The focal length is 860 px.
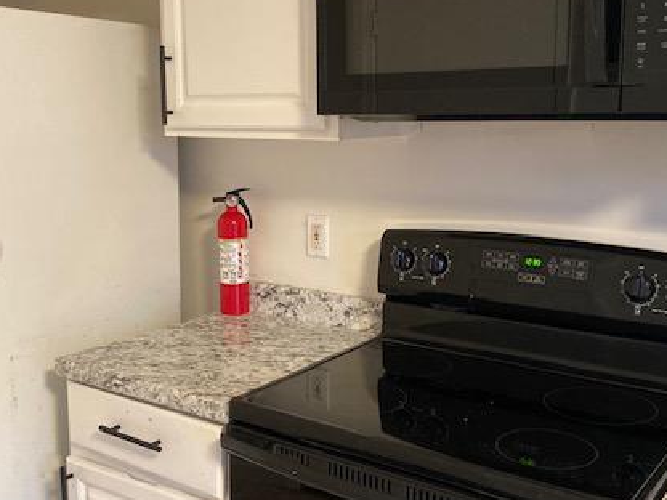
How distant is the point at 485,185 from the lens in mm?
1923

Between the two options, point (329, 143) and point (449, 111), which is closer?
point (449, 111)

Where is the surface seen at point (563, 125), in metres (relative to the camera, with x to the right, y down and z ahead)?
(0.48, -0.26, 1.80)

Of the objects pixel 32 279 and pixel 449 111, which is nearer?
pixel 449 111

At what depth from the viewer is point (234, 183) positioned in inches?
93.1

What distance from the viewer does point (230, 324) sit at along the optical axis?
2175 millimetres

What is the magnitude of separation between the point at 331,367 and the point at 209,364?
0.86 feet

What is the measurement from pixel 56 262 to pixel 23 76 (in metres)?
0.44

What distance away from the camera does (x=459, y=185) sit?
196 cm

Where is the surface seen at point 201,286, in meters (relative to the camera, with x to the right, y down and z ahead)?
(-0.39, 0.11, 2.50)

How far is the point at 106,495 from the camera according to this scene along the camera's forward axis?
6.06 ft

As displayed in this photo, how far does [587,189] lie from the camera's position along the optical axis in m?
1.79

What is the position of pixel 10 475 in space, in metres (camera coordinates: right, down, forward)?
(-0.75, 0.53, 1.98)

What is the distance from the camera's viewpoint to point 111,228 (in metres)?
2.17

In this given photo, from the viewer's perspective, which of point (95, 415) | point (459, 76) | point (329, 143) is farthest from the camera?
point (329, 143)

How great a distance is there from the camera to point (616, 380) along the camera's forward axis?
1.71 meters

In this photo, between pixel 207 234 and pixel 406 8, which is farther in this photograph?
pixel 207 234

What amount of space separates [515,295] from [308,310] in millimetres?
589

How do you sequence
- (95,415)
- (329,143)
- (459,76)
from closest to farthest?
(459,76) → (95,415) → (329,143)

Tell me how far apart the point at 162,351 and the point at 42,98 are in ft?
2.14

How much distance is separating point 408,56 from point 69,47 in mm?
895

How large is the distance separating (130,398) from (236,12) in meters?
0.86

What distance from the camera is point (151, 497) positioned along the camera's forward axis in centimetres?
175
